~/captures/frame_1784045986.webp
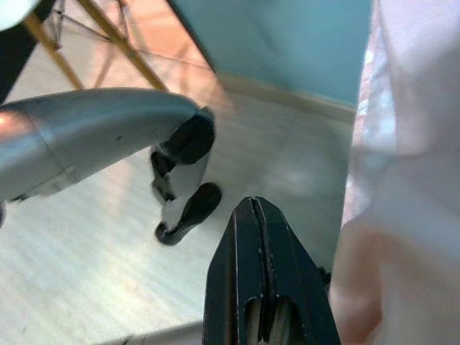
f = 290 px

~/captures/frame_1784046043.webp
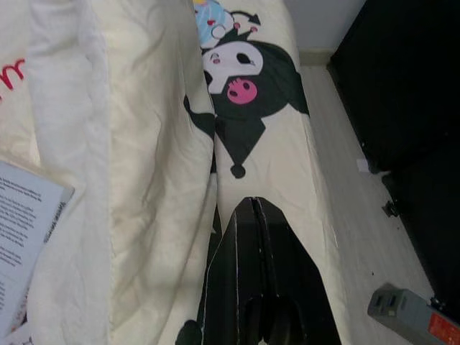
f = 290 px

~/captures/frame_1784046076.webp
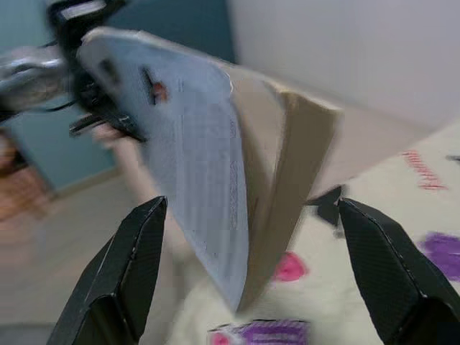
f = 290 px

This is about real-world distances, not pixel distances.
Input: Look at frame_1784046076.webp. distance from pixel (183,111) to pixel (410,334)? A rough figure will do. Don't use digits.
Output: sixteen centimetres
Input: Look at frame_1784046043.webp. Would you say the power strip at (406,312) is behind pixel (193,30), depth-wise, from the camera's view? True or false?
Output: true
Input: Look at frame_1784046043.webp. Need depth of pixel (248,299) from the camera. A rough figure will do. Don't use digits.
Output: six centimetres
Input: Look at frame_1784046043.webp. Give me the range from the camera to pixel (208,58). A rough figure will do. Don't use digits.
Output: thirty-eight centimetres
